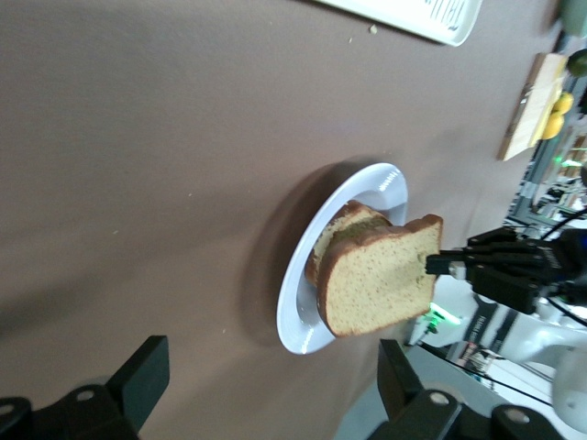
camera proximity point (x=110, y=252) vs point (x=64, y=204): Point (x=64, y=204).
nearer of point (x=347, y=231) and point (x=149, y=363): Point (x=149, y=363).
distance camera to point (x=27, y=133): 6 inches.
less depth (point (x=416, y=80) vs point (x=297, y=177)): Point (x=297, y=177).
